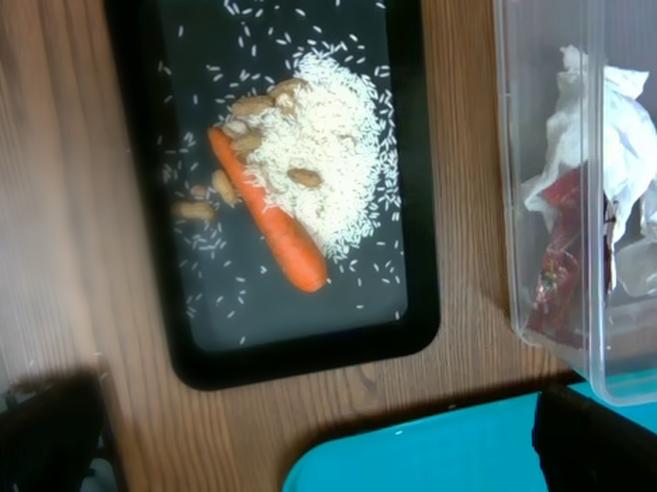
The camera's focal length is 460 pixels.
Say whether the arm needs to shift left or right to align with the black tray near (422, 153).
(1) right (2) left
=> 1
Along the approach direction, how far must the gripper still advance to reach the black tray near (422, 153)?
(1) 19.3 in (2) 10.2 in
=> 2
